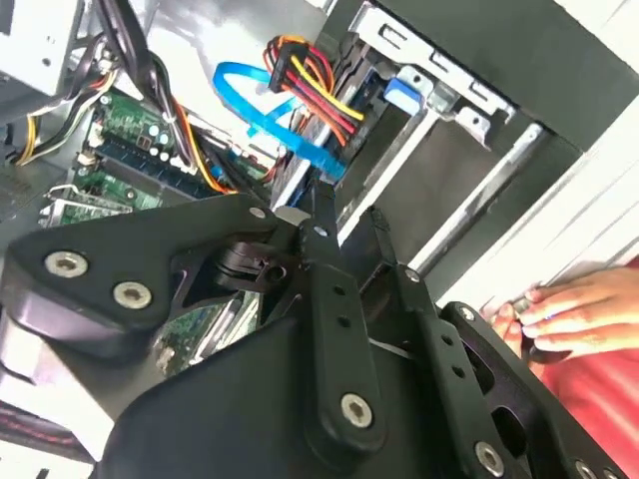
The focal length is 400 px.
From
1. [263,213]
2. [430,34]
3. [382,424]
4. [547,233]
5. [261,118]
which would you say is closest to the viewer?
[382,424]

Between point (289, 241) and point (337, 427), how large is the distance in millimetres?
64

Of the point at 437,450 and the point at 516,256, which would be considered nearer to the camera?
the point at 437,450

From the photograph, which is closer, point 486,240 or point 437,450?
point 437,450

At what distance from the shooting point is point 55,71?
0.170m

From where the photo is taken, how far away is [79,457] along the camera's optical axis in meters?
0.322

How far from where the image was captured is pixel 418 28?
15.4 centimetres

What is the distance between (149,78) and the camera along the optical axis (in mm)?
250

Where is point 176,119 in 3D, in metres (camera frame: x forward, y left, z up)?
(0.271, 0.098, 0.081)

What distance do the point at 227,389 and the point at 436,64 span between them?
15.4 centimetres

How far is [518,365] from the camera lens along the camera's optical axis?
0.105m

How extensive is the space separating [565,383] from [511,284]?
255 mm

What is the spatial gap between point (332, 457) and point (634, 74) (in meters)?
0.196

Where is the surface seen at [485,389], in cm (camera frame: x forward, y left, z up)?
(11.0, -4.7, -4.3)

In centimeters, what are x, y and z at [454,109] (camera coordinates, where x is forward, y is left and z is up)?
(18.6, -6.4, 6.0)

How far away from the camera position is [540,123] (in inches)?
6.94

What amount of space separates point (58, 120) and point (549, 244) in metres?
0.490

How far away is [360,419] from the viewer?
6.4cm

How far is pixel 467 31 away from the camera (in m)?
0.155

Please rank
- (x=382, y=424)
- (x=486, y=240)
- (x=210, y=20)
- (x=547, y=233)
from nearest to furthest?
(x=382, y=424) < (x=486, y=240) < (x=210, y=20) < (x=547, y=233)

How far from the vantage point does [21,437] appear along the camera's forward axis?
0.308 metres

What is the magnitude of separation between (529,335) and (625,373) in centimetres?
23.3

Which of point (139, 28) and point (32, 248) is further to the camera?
point (139, 28)
